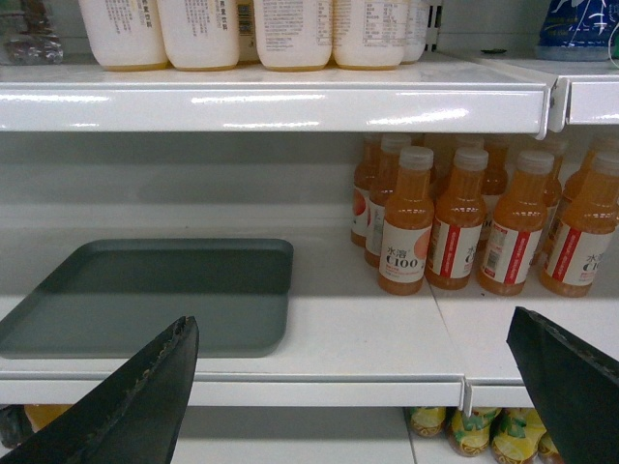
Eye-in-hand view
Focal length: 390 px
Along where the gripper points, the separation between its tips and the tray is 0.337 metres.
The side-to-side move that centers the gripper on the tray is 0.113 metres to the left.
